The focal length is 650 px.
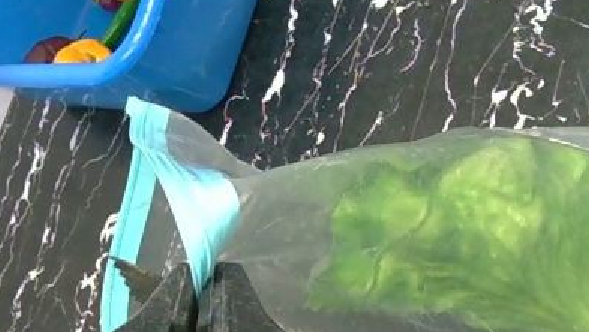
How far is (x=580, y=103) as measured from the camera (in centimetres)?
38.1

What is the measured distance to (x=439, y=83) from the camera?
0.434 meters

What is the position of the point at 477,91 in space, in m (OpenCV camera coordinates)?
(0.113, -0.045, 0.418)

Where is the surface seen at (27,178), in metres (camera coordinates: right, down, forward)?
(-0.280, 0.013, 0.659)

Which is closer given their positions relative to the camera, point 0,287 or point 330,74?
point 330,74

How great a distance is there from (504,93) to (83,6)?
47.1cm

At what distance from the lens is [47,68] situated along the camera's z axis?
46.9 cm

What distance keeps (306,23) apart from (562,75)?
7.94 inches

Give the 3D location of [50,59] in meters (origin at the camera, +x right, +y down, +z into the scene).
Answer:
(-0.239, -0.105, 0.622)

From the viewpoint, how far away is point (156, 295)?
11.8 cm

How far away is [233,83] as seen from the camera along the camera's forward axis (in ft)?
1.770

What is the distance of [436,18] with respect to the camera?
0.454m

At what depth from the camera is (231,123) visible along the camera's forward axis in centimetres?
52.4

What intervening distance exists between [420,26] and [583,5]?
0.102m

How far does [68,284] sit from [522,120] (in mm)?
399

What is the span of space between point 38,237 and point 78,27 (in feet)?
0.754

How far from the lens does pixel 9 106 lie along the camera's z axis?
73.3cm

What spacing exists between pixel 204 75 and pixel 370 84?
0.423 feet

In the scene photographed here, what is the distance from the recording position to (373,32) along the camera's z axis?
1.572 feet
